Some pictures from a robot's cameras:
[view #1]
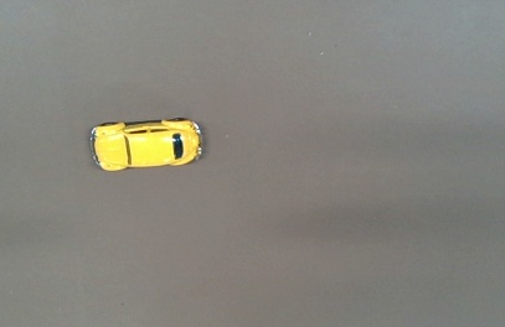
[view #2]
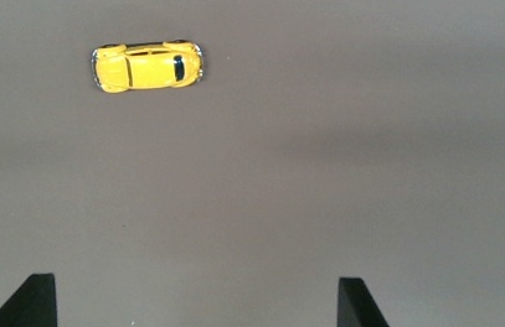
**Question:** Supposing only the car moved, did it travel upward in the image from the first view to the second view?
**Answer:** yes

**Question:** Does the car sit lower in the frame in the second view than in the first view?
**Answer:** no

